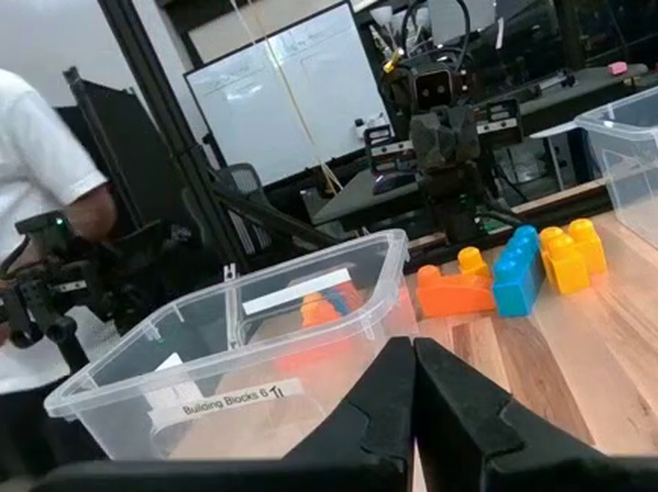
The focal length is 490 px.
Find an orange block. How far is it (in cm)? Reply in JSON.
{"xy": [457, 294], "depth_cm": 57.6}
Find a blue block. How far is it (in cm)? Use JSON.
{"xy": [520, 273], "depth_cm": 52.1}
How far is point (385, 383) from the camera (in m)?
0.081
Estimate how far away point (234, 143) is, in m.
3.607
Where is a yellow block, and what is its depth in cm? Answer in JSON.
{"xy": [581, 229], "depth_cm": 54.2}
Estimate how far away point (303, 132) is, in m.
3.568
